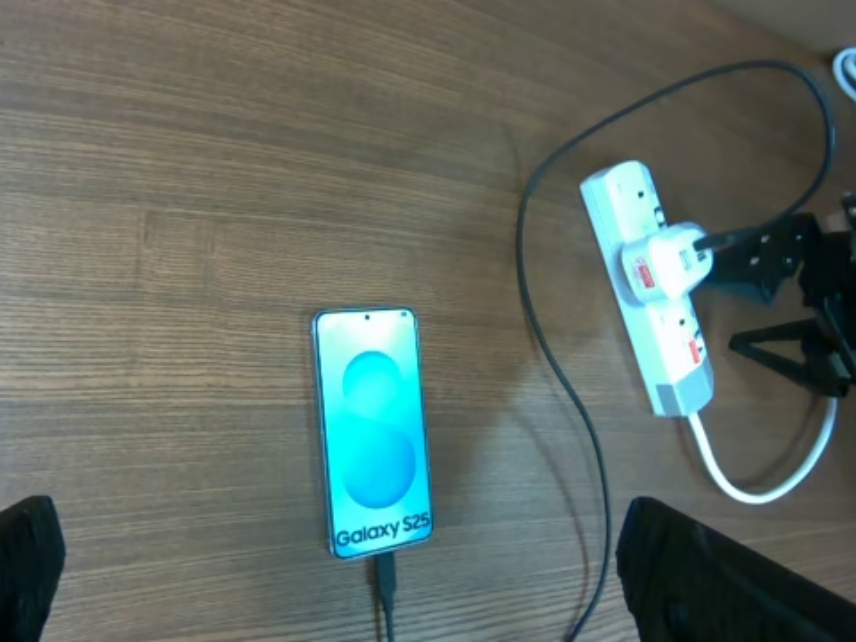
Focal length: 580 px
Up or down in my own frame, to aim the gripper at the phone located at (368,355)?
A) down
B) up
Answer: A
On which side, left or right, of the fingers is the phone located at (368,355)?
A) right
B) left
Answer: A
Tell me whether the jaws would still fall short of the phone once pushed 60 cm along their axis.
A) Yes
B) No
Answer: B
